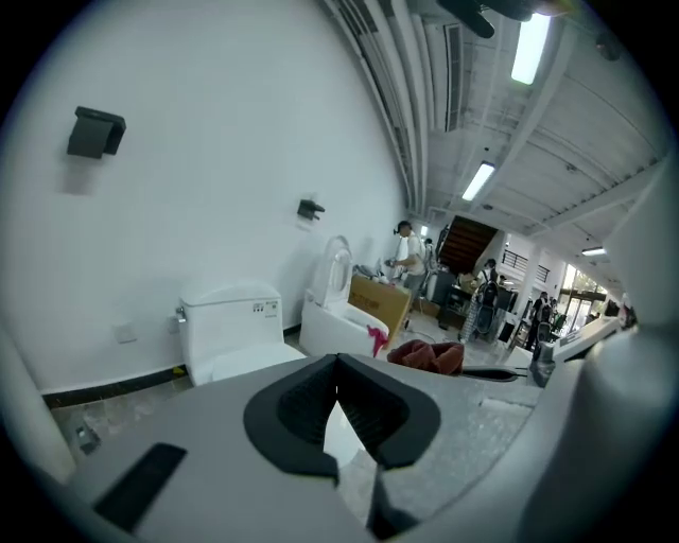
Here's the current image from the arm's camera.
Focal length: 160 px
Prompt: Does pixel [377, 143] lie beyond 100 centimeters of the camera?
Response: Yep.

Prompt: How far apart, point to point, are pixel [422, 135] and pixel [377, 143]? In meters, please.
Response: 0.640 meters.

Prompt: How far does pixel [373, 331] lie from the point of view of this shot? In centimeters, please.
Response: 100.3 centimeters.

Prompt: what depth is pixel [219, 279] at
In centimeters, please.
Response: 70.4 centimeters.

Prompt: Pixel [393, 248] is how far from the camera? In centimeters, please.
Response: 398.2 centimeters.

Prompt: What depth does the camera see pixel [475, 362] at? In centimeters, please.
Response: 185.2 centimeters.

